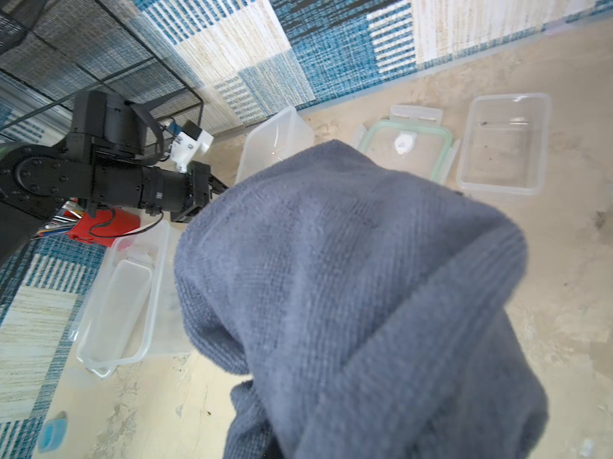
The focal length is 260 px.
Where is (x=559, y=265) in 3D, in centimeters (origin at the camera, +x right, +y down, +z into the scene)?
(29.3, 3.9, 28.1)

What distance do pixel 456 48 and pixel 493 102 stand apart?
5.45 inches

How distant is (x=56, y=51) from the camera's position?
54.5 centimetres

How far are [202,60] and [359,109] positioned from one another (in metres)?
0.332

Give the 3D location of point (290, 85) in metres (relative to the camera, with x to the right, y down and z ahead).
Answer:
(-0.032, -0.290, 0.558)

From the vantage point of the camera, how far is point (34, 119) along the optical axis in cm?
68.4

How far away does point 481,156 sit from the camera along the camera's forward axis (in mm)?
361

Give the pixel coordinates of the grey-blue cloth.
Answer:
(356,285)

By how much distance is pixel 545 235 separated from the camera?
296 millimetres

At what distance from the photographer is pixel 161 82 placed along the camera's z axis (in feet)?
1.889

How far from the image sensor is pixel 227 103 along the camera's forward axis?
2.029ft

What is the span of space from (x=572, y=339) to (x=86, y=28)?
2.809ft

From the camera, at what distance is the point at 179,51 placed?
1.719ft

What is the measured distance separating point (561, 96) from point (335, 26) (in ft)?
1.189

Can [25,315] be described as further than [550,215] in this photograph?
Yes

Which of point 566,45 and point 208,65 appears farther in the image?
point 208,65

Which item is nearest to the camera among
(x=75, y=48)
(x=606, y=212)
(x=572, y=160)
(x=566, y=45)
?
(x=606, y=212)

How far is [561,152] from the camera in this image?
0.317 m
